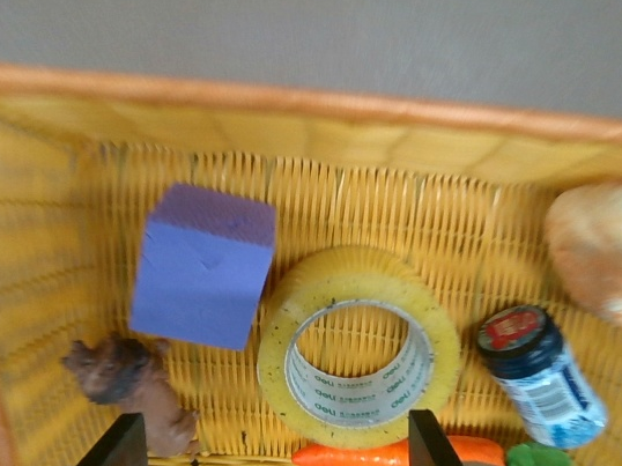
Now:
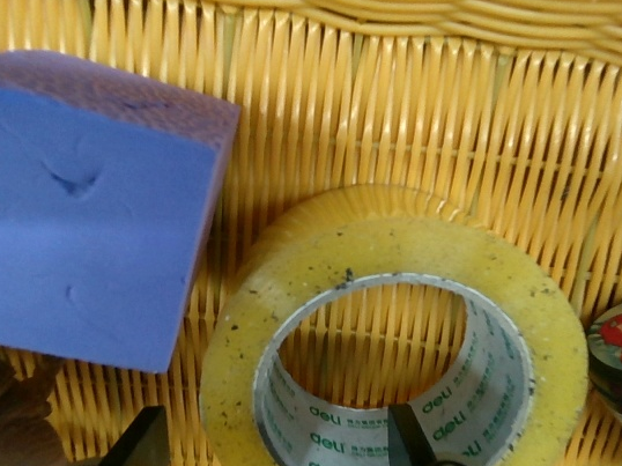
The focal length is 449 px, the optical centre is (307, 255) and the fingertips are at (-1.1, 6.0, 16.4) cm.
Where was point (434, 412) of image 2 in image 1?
[389, 378]
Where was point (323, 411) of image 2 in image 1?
[322, 378]
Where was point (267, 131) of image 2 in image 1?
[289, 218]
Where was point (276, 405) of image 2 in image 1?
[296, 372]
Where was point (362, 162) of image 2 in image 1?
[343, 233]
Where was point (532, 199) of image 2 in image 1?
[443, 252]
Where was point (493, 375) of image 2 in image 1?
[417, 354]
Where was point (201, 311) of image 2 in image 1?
[258, 320]
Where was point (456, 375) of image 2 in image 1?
[402, 355]
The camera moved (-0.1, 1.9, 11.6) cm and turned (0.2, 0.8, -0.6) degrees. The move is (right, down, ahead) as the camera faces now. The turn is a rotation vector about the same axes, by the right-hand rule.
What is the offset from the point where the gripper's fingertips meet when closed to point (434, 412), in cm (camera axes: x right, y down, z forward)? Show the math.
Same point in image 1: (389, 378)
Lens distortion: small
Without the rotation = (389, 378) rotated by (-0.2, -0.8, 0.6) degrees = (381, 380)
Parallax in x = 381 - 434 = -53 px
Pixels from centre = 381 - 307 = 74 px
Depth = (focal length × move right - pixels from centre × move ahead) / parallax = (449 × (-0.1) - 74 × 11.6) / (-53) = (-44.9 - 858.4) / (-53) = -903.3 / (-53) = 17.0 cm
Right of the camera = (x - centre x) × depth / focal length = (434 - 307) × 17.0 / 449 = 4.8 cm
Down from the camera = (y - centre y) × depth / focal length = (412 - 255) × 17.0 / 449 = 5.9 cm
Offset = (right, down, depth) - fingertips = (4.8, 5.9, 17.0) - (-1.1, 6.0, 16.4) = (5.9, -0.1, 0.6) cm
Would the fingertips close on that exact spot? no
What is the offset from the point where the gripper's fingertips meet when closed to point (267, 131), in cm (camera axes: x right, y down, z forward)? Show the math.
Same point in image 1: (289, 218)
Lens distortion: small
Without the rotation = (289, 218) rotated by (-0.2, -0.8, 0.6) degrees = (283, 219)
Parallax in y = 219 - 131 = 88 px
Pixels from centre = 219 - 255 = -36 px
Depth = (focal length × move down - pixels from centre × move ahead) / parallax = (449 × 1.9 - (-36) × 11.6) / 88 = (853.1 - (-417.6)) / 88 = 1270.7 / 88 = 14.4 cm
Right of the camera = (x - centre x) × depth / focal length = (267 - 307) × 14.4 / 449 = -1.3 cm
Down from the camera = (y - centre y) × depth / focal length = (131 - 255) × 14.4 / 449 = -4.0 cm
Offset = (right, down, depth) - fingertips = (-1.3, -4.0, 14.4) - (-1.1, 6.0, 16.4) = (-0.2, -10.0, -2.0) cm
Would the fingertips close on that exact spot? no
